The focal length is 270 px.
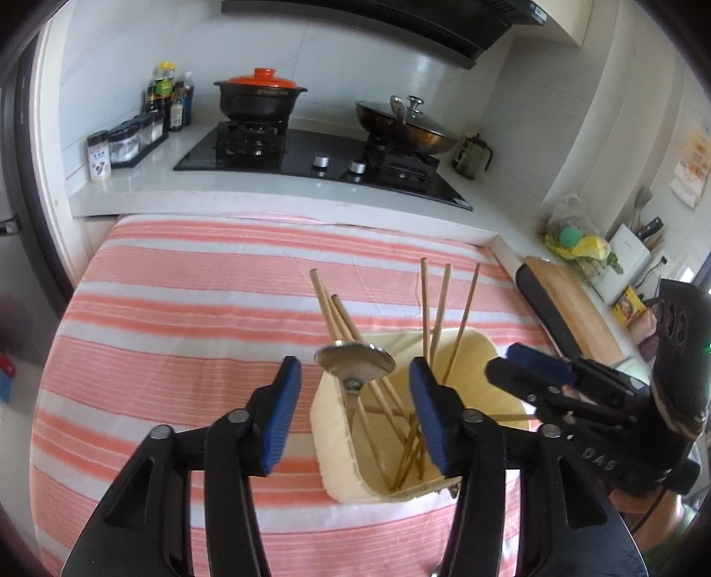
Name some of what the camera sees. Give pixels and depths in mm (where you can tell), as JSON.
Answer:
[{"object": "orange lid", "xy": [262, 81], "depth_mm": 487}, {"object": "wooden cutting board", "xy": [569, 306], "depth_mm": 456}, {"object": "metal spoon", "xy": [356, 364], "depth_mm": 120}, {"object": "cream utensil holder", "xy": [338, 448], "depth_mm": 176}, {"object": "gas hob", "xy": [311, 156]}, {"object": "lidded wok", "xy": [405, 124], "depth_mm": 567}]

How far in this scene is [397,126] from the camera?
0.580 metres

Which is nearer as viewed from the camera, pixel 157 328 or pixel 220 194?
pixel 157 328

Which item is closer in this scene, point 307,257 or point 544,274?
point 307,257

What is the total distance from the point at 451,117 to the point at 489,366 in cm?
112.0

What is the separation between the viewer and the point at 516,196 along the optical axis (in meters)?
0.800

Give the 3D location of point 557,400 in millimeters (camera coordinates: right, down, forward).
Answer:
(111, 58, 109)

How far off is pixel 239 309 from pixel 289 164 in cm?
39.2

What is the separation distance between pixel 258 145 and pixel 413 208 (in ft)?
1.364

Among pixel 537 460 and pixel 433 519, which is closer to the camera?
pixel 537 460

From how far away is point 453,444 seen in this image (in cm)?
6.7

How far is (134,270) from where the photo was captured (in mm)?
323

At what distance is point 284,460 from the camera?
230 mm

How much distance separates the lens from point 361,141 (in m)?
0.880

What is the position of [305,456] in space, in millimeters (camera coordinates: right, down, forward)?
(-48, 164, 240)

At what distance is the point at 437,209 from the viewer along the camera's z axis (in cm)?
61.8

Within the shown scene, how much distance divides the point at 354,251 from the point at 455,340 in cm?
29.2

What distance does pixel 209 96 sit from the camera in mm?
680
